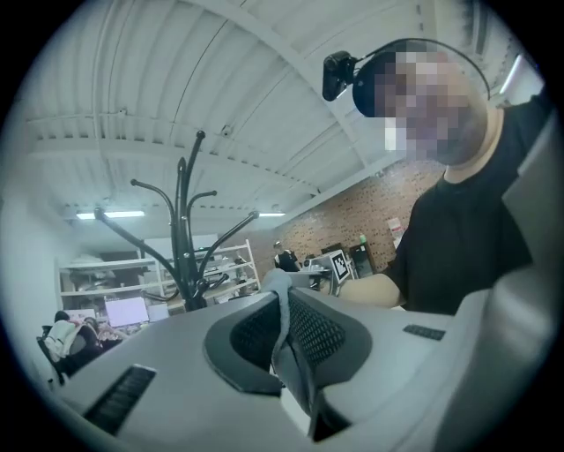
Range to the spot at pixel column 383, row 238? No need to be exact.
2.73 metres from the camera.

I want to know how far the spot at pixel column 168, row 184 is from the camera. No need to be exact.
That's 1.71 metres.

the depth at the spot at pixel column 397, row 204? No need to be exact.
2.48 metres from the camera.

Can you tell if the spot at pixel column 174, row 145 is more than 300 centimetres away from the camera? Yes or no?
No

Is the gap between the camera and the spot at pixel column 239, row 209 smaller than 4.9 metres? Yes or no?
Yes

